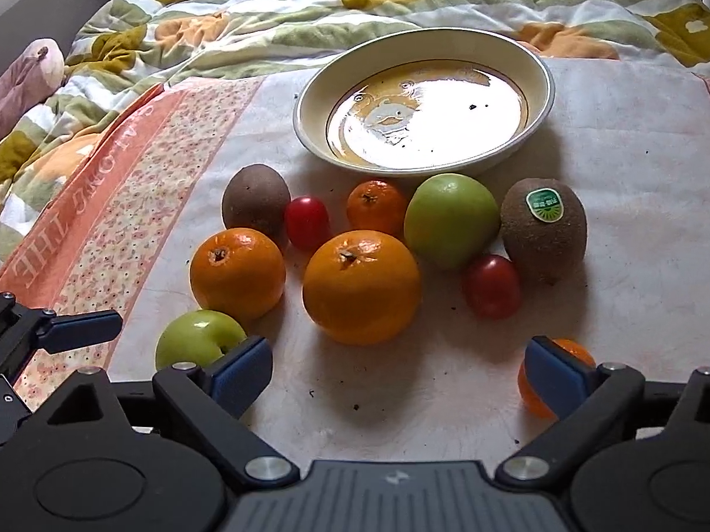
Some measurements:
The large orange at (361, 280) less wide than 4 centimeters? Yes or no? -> No
